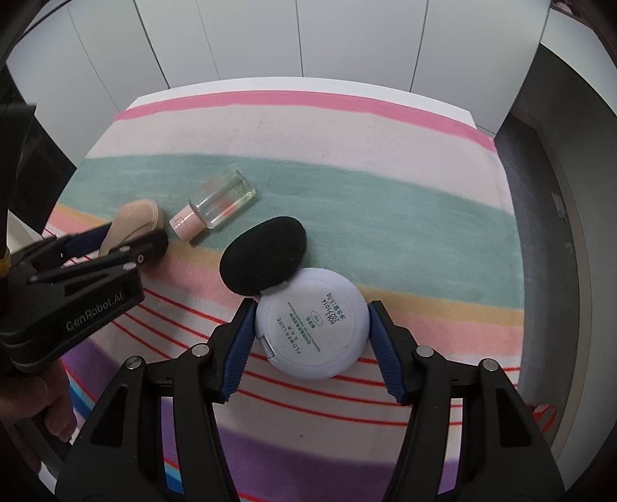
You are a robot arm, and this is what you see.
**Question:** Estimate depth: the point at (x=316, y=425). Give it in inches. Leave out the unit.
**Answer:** 4.1

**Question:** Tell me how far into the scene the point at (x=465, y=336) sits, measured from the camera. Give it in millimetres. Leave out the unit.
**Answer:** 118

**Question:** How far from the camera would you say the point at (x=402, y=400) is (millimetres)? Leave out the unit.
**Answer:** 61

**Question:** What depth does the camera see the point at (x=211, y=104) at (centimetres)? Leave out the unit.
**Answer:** 23.2

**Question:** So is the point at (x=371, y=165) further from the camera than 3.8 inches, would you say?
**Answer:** Yes.

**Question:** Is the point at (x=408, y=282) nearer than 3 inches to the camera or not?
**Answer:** No.

